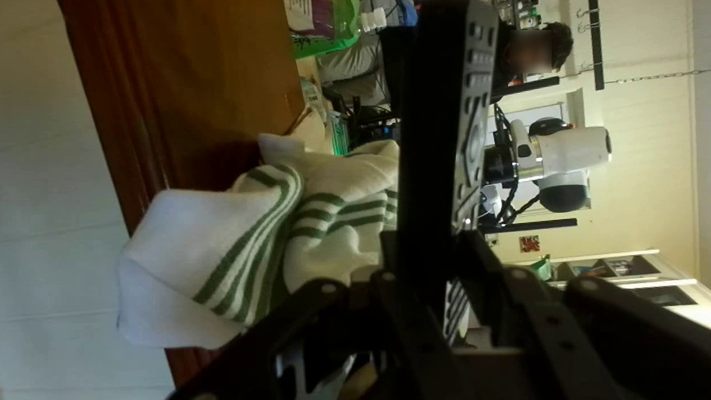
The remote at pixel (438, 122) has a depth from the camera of 129 mm.
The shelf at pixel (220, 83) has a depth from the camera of 320 mm.
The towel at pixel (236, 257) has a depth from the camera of 207 mm.
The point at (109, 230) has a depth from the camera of 368 mm.
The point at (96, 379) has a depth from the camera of 420 mm.
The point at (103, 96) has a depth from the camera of 251 mm.
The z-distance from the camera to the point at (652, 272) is 2689 mm.
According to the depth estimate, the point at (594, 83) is 2442 mm from the camera.
